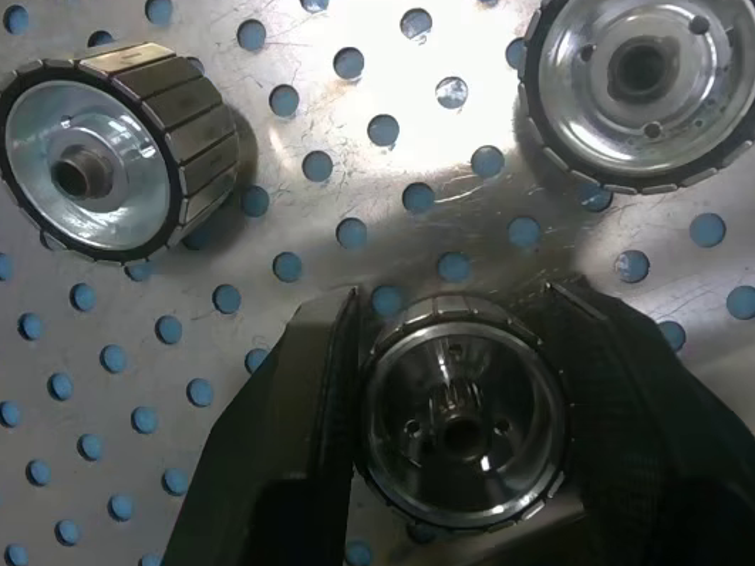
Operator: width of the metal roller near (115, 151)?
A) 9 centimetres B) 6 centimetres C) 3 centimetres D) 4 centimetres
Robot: D)
